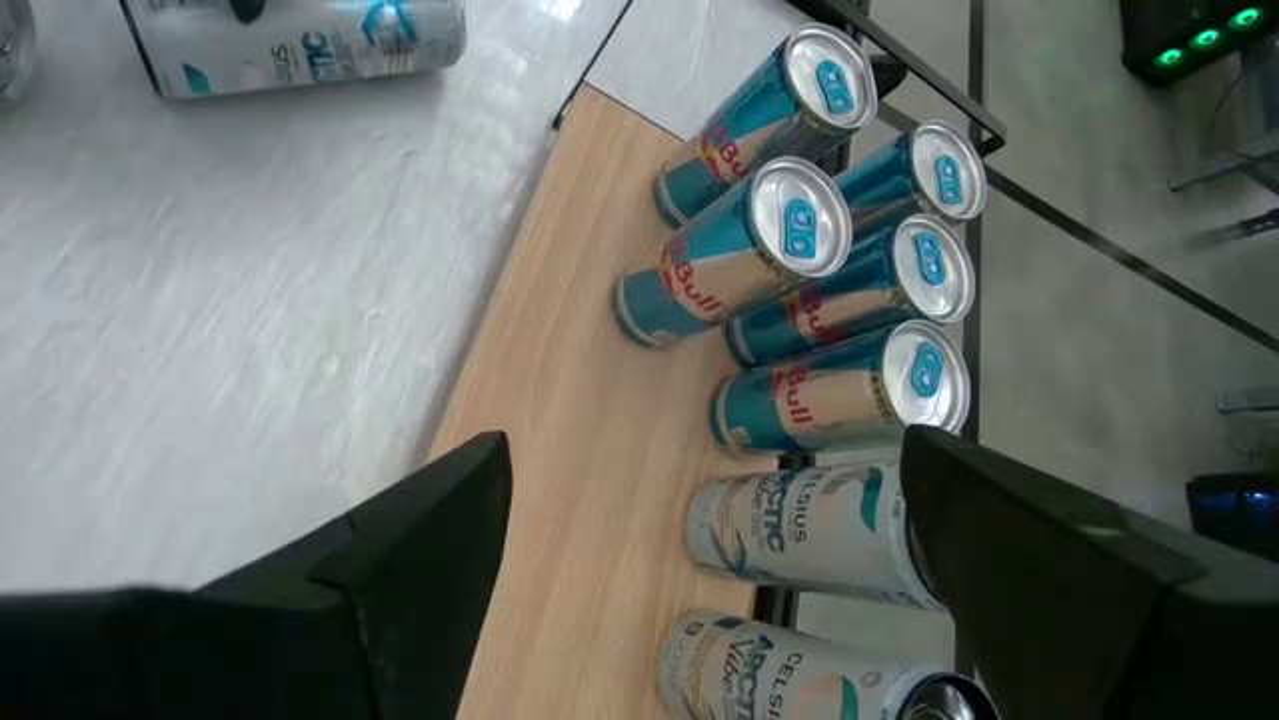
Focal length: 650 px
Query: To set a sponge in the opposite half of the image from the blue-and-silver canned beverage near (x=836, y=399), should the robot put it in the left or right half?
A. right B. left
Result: B.
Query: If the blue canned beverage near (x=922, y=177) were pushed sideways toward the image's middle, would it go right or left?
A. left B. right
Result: A.
